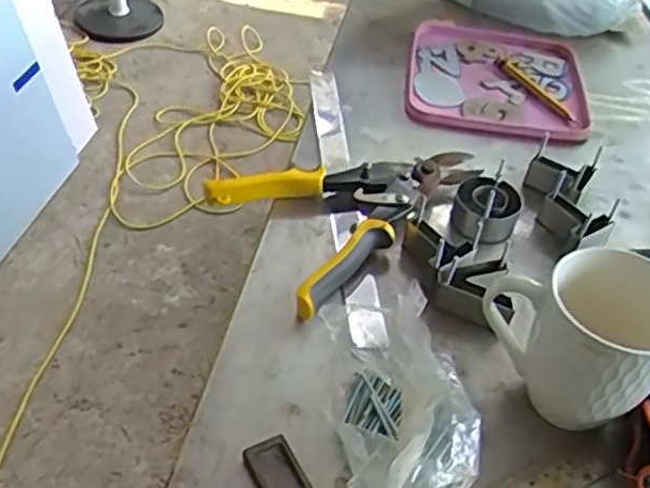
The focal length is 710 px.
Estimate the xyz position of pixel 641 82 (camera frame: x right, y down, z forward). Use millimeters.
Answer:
(365, -186, 823)

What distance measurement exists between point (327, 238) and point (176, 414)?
0.821 m

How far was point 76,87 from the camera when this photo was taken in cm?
175.1

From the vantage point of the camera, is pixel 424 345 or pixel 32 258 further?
pixel 32 258

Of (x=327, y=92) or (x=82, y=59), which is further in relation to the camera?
(x=82, y=59)

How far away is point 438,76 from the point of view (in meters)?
0.767

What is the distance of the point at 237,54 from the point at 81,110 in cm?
54.0

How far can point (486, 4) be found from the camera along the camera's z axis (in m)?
0.914

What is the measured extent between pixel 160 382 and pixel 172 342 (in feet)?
0.299

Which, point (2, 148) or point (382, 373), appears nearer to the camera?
point (382, 373)

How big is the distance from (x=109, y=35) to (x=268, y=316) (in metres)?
2.003

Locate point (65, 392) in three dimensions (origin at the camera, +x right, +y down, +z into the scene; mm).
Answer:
(-488, 279, 1326)

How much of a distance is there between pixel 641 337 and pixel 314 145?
37.7cm

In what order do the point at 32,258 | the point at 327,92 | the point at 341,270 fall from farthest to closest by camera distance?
the point at 32,258, the point at 327,92, the point at 341,270

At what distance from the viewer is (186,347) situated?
140.3 cm

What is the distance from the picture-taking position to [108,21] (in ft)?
7.858

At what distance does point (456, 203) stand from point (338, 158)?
0.395 ft

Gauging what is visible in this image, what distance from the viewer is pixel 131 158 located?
6.069 ft

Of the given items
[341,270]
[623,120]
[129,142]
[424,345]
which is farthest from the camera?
[129,142]

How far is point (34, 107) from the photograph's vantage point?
162.6 cm

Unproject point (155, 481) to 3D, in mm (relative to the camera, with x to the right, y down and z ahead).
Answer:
(-291, 407, 1210)

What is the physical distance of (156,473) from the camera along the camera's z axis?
1220mm

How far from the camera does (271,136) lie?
194.6 cm
